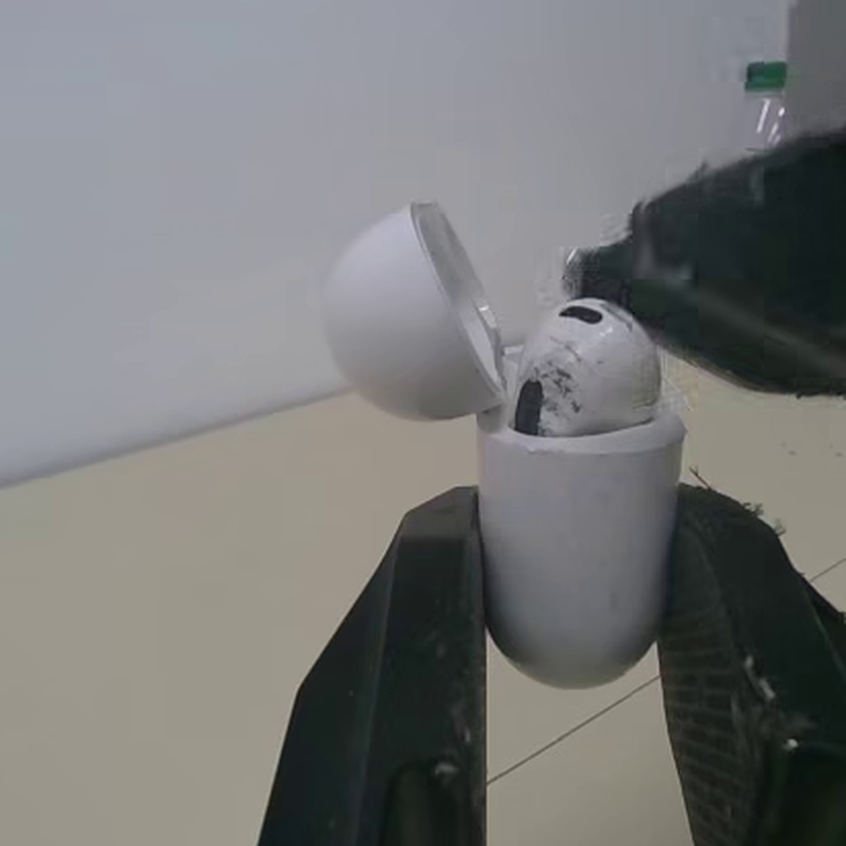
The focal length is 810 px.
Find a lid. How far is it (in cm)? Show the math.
Pixel: (411, 329)
Edge pixels: (372, 229), (445, 418)
Size in the image = sqrt((445 - 372)**2 + (418 - 229)**2) = 203 px
True size ~ 1.9 cm
Distance from the camera = focal length * true size / size in the image = 810 * 1.9 / 203 = 7.6 cm
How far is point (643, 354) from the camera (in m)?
0.08
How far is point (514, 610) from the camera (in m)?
0.08
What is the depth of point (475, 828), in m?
0.06
